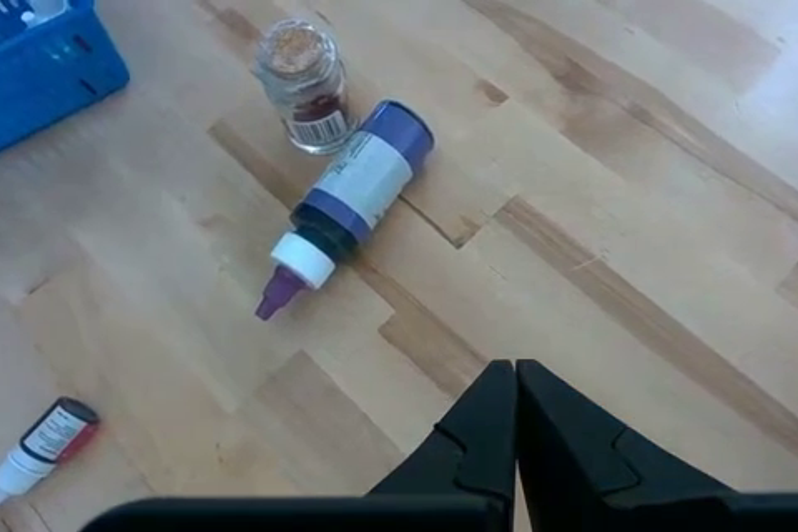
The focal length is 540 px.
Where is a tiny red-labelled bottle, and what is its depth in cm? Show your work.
Location: (42, 448)
Opposite edges: (21, 437), (53, 469)
Span in the image = sqrt((53 - 21)^2 + (469 - 437)^2) = 45 px
True span ≈ 1.9 cm
Distance from the camera = focal length * true span / span in the image = 540 * 1.9 / 45 = 22.8 cm
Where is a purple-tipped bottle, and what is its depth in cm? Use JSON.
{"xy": [348, 195], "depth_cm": 24.8}
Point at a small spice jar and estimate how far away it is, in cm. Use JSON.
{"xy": [305, 82], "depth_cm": 24.8}
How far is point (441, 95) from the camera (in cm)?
30.4
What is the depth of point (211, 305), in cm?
26.7
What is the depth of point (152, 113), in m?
0.307
